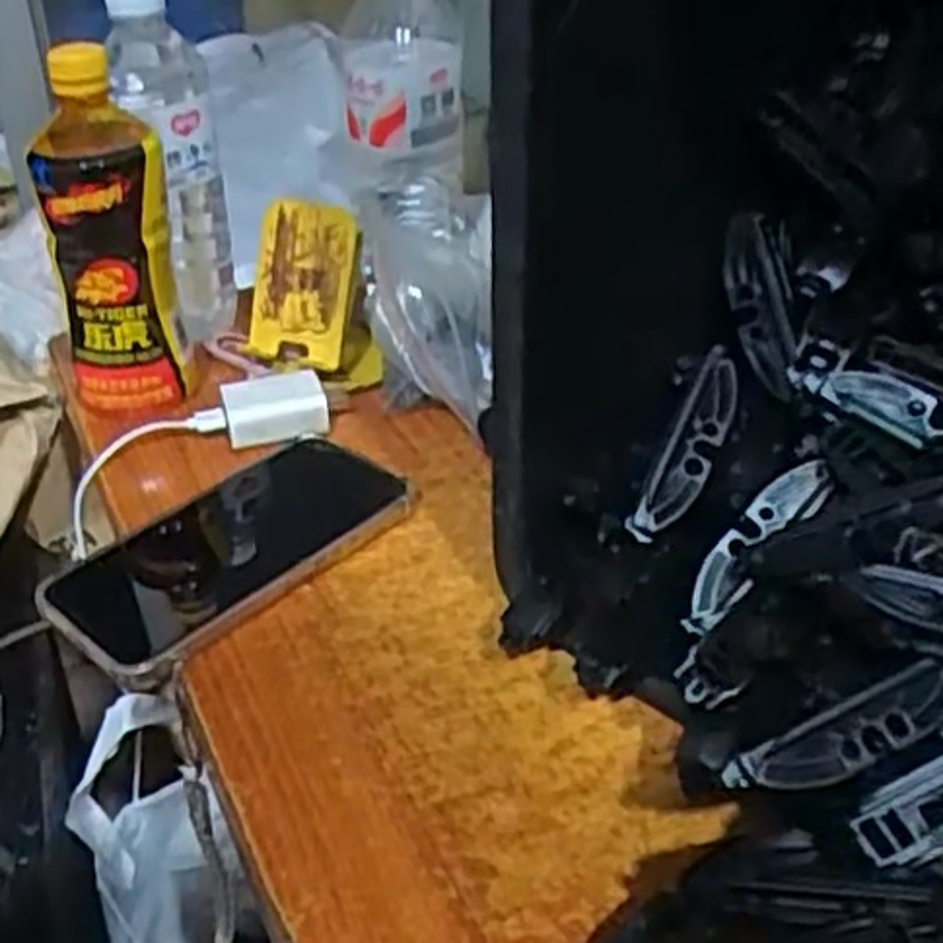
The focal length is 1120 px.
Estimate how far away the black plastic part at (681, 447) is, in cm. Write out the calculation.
Opposite edges: (731, 357), (642, 544)
Actual span ~ 7.6 cm
Apparent span = sqrt((731 - 642)**2 + (544 - 357)**2) = 207 px
Distance = focal length * actual span / apparent span = 1120 * 7.6 / 207 = 41.1 cm
